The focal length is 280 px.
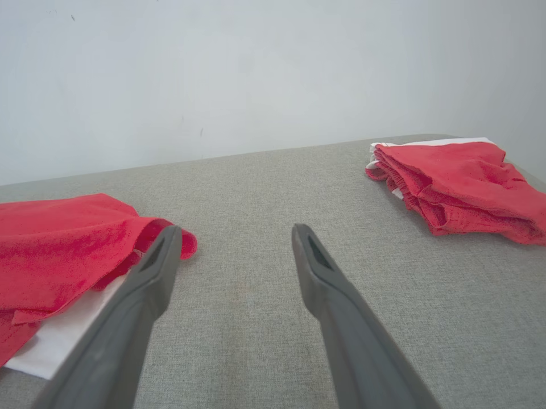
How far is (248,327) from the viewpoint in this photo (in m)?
0.203

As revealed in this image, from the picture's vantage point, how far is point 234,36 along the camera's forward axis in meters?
0.523

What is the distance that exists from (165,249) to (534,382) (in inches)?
9.20

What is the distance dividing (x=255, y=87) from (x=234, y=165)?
221 mm

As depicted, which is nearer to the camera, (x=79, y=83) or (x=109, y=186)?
(x=109, y=186)

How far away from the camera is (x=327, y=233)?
0.279 metres

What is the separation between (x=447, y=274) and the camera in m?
0.235

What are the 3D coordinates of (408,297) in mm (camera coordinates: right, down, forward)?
(104, 72, 219)

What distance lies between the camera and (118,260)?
0.671ft

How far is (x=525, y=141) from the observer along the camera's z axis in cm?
65.4

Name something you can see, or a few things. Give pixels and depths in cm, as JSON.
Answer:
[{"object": "garment", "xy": [7, 250], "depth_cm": 19.8}]

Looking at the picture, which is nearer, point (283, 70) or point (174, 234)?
point (174, 234)

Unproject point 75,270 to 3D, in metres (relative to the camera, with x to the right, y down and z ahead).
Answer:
(-0.159, 0.053, 0.204)

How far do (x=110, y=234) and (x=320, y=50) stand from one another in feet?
1.651

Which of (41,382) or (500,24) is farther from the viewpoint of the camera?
(500,24)

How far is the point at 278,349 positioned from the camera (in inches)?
7.48

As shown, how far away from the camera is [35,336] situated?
19.9 centimetres

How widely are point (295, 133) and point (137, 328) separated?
59.4 cm
